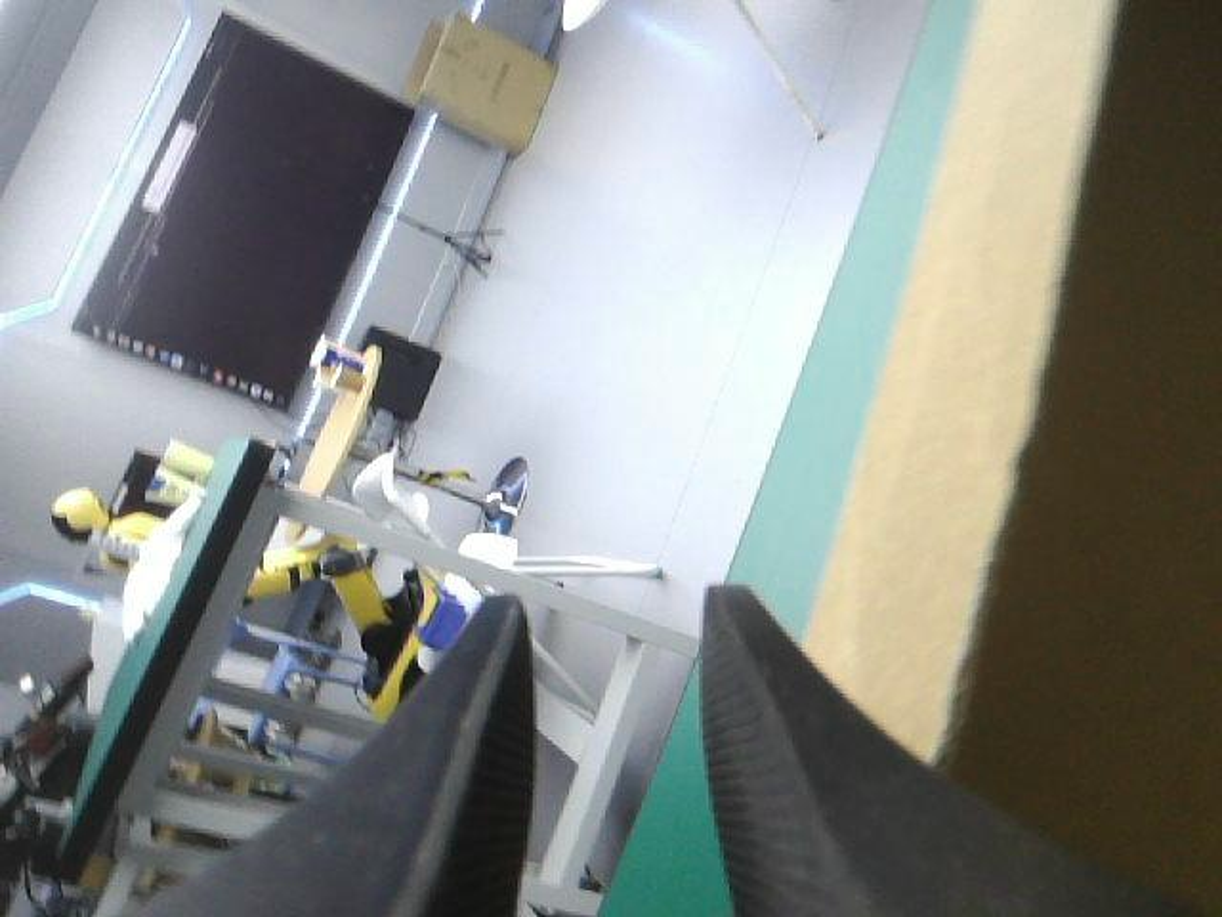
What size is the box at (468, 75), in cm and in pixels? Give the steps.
True span ≈ 93.2 cm
Edges: (418, 50), (541, 111)
Apparent span = √((541 − 418)² + (111 − 50)²) = 137 px
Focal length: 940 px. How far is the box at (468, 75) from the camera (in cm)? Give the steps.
Depth = focal length × true span / apparent span = 940 × 93.2 / 137 = 639.5 cm
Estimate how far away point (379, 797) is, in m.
0.074
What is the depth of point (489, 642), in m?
0.100
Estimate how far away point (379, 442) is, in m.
6.477
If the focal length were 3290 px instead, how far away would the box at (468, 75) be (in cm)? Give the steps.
Depth = focal length × true span / apparent span = 3290 × 93.2 / 137 = 2238.2 cm
